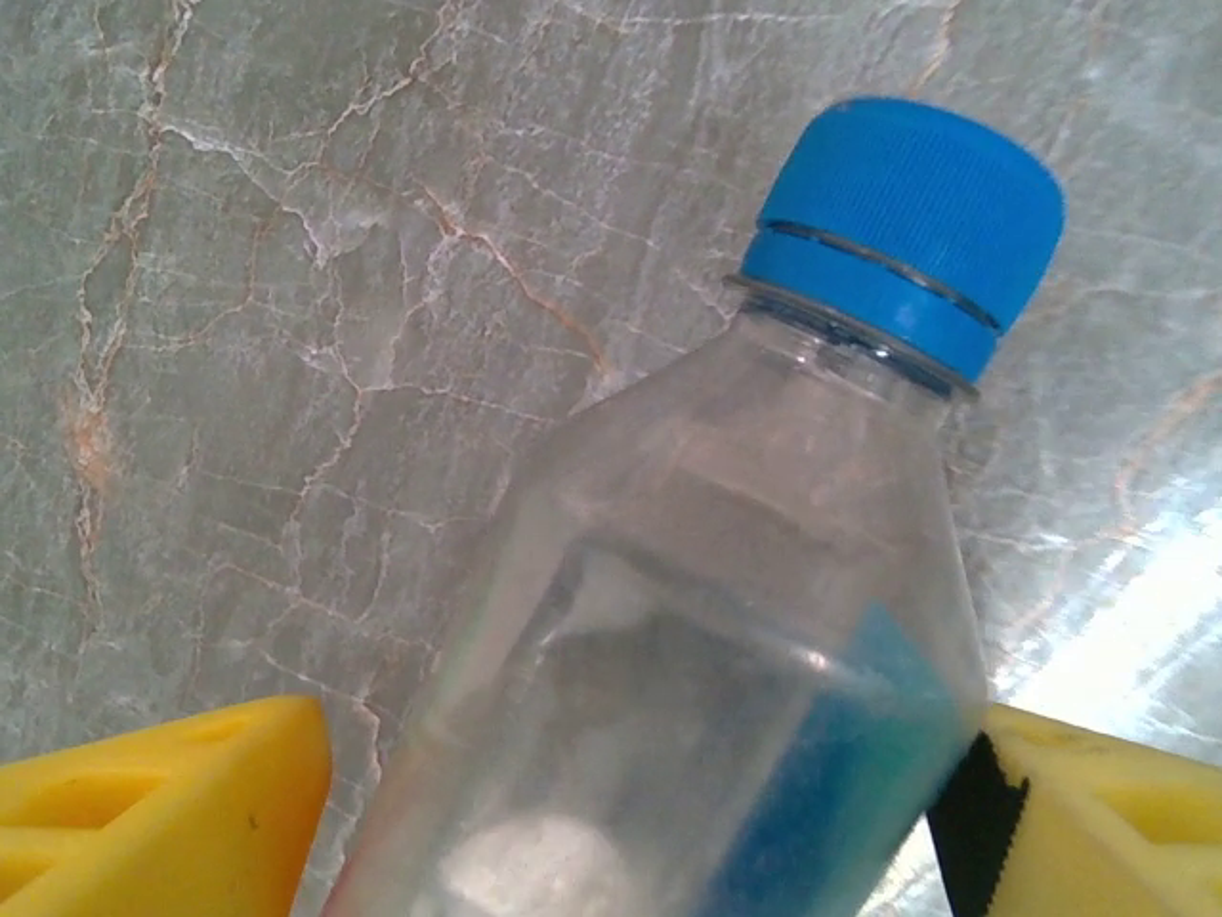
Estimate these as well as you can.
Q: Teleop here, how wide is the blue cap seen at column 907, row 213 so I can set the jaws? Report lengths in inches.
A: That'd be about 1.1 inches.
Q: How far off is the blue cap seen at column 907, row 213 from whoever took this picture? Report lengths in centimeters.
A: The depth is 7.1 centimeters.
